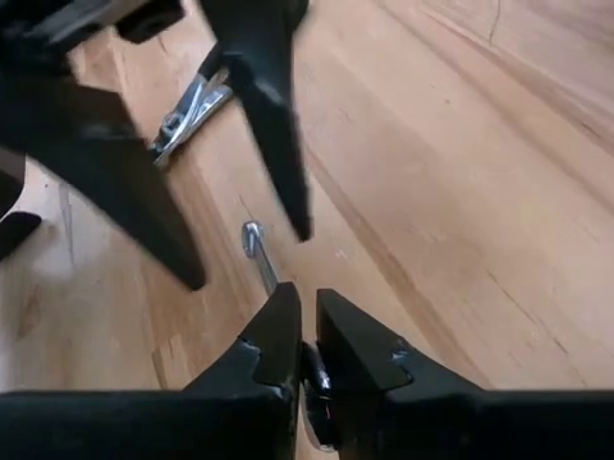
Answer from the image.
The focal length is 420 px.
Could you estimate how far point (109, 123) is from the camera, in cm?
13.0
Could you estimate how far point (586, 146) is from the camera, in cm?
13.8
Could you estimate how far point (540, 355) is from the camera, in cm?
11.8
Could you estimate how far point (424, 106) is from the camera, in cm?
17.3
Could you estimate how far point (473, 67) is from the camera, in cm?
17.1
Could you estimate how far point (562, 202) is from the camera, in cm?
13.3
